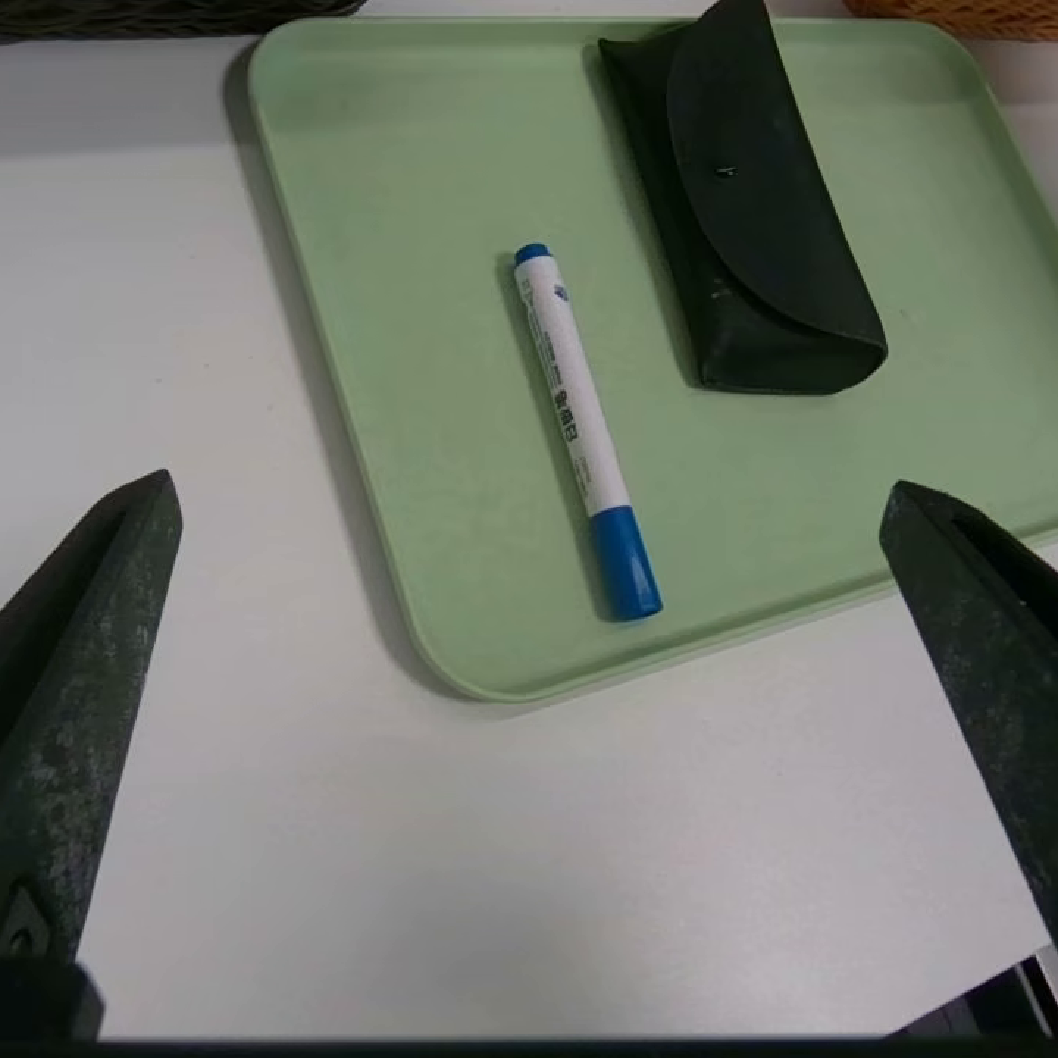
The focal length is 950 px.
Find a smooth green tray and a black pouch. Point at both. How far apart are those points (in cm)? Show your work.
Smooth green tray: at (438, 127), depth ≈ 37.7 cm
Black pouch: at (766, 274), depth ≈ 36.2 cm
Difference across the image ≈ 14.0 cm
Depth difference = 37.7 - 36.2 = 1.5 cm
Distance = sqrt(difference across the image^2 + depth difference^2) = sqrt(14.0^2 + 1.5^2) = 14.1 cm
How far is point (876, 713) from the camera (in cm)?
35.6
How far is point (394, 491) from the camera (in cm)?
32.1
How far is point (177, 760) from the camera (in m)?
0.276
